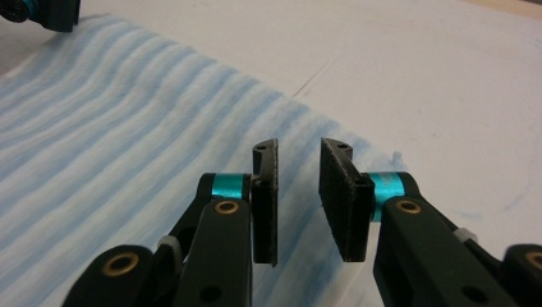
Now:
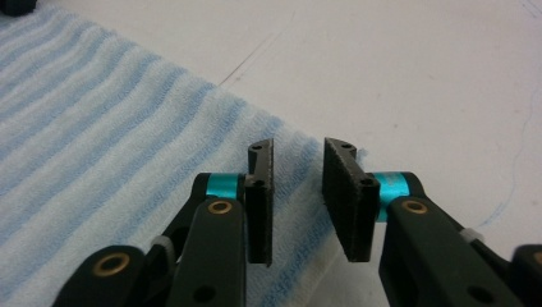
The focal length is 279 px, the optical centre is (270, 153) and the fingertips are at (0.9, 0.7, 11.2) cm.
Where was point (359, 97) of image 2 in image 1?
[404, 112]
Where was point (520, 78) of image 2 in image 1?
[534, 102]
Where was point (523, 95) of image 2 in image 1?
[536, 115]
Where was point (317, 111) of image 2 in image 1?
[371, 121]
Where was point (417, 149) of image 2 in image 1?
[451, 153]
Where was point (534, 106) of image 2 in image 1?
out of view
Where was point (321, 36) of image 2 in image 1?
[370, 63]
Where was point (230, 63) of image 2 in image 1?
[299, 80]
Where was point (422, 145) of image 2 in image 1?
[455, 150]
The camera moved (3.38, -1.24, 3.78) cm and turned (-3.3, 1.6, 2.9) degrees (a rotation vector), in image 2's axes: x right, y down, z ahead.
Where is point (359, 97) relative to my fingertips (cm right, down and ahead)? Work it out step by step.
Match in image 1: (404, 112)
Lens distortion: small
Without the rotation = (404, 112) rotated by (3.3, -1.6, -2.9) degrees = (393, 90)
Disparity in x = 393 - 359 = 34 px
Pixels from centre = 393 - 270 = 123 px
Depth = (focal length * move right - pixels from centre * move ahead) / disparity = (279 * 3.38 - 123 * 3.78) / 34 = (943.02 - 464.94) / 34 = 478.08 / 34 = 14.1 cm
Right of the camera = (x - centre x) * depth / focal length = (359 - 270) * 14.1 / 279 = 4.5 cm
Down from the camera = (y - centre y) * depth / focal length = (97 - 153) * 14.1 / 279 = -2.8 cm
Offset = (right, down, depth) - fingertips = (4.5, -2.8, 14.1) - (0.9, 0.7, 11.2) = (3.6, -3.5, 2.9) cm
Would the fingertips close on that exact spot? no
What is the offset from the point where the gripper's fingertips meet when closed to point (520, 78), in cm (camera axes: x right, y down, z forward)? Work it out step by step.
Match in image 1: (534, 102)
Lens distortion: small
Without the rotation = (534, 102) rotated by (3.3, -1.6, -2.9) degrees = (520, 74)
Disparity in y = 74 - 78 = -4 px, too small to triangulate
Depth by eye ~ 13.7 cm
Right of the camera = (x - centre x) * depth / focal length = (520 - 270) * 13.7 / 279 = 12.3 cm
Down from the camera = (y - centre y) * depth / focal length = (78 - 153) * 13.7 / 279 = -3.7 cm
Offset = (right, down, depth) - fingertips = (12.3, -3.7, 13.7) - (0.9, 0.7, 11.2) = (11.4, -4.4, 2.5) cm
Would the fingertips close on that exact spot? no
